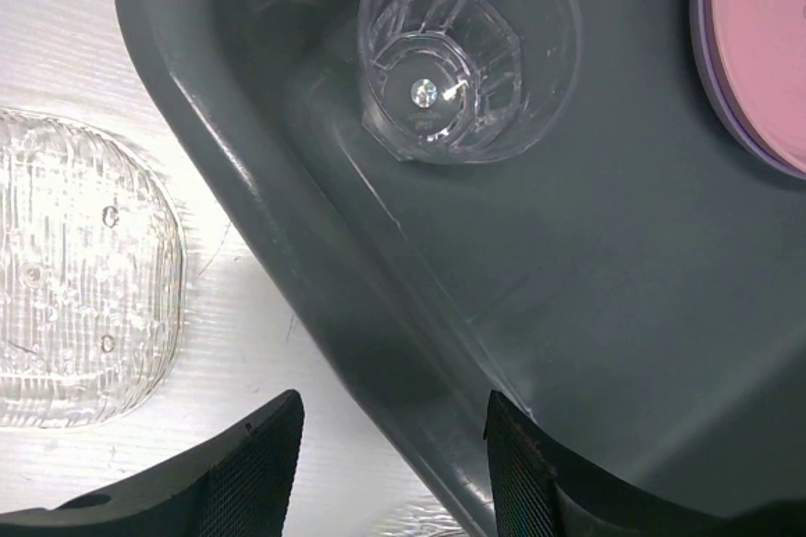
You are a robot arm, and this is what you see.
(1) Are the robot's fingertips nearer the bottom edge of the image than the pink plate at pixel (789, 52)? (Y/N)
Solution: Y
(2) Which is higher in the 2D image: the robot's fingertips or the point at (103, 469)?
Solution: the robot's fingertips
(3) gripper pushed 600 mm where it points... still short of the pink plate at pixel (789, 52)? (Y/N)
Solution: N
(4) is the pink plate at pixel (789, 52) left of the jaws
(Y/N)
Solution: N
